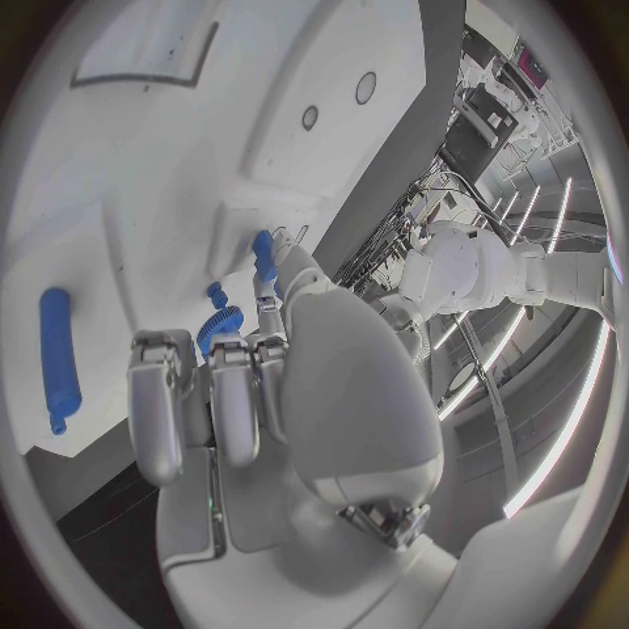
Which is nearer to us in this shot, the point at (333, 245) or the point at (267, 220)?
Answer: The point at (267, 220)
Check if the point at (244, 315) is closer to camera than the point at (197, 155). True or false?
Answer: False
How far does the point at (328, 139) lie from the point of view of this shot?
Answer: 10.3 cm
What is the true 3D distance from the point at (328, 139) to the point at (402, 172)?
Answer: 31.2 cm
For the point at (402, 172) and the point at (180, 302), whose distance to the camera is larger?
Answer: The point at (402, 172)
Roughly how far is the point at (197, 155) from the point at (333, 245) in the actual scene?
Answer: 28.5 cm
